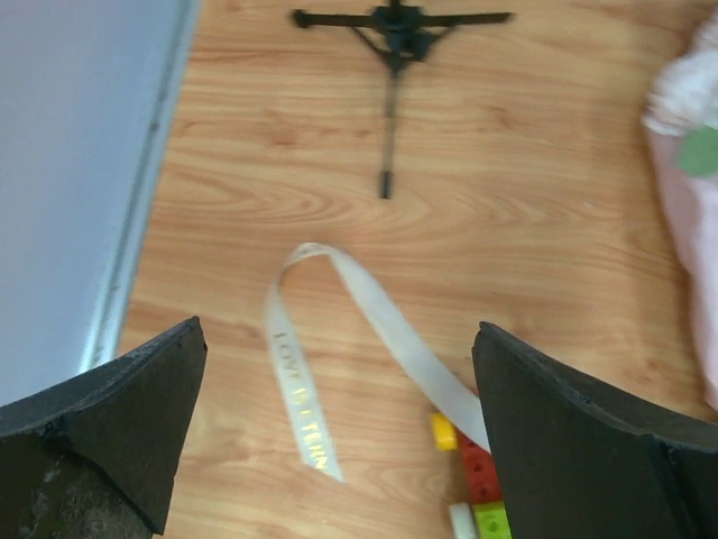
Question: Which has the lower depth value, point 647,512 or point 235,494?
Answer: Out of point 647,512 and point 235,494, closest to the camera is point 647,512.

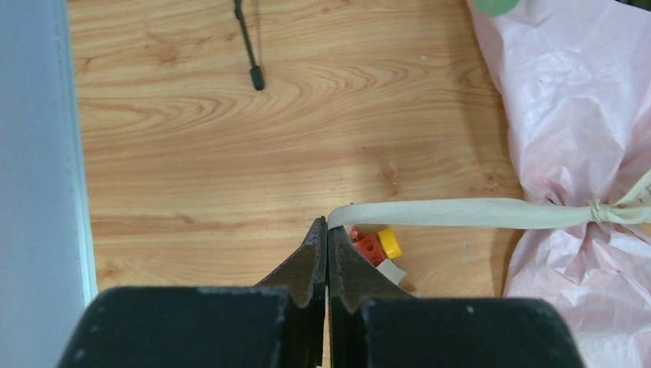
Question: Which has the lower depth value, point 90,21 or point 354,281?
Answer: Out of point 90,21 and point 354,281, closest to the camera is point 354,281.

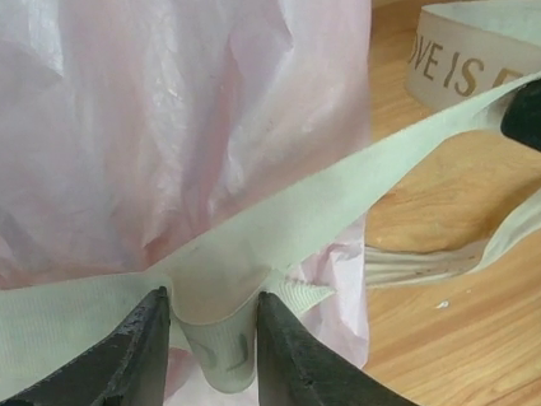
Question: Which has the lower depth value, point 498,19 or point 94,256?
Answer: Out of point 498,19 and point 94,256, closest to the camera is point 94,256.

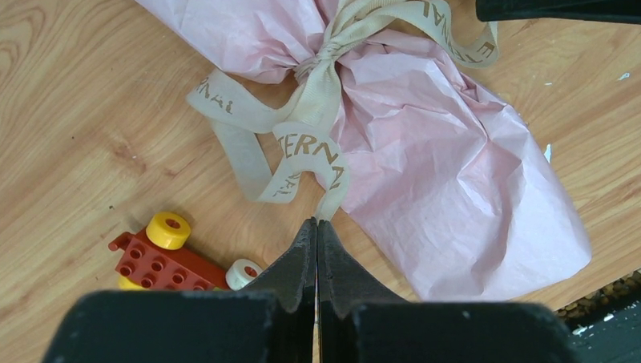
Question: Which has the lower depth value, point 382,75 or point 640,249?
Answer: Out of point 382,75 and point 640,249, closest to the camera is point 382,75.

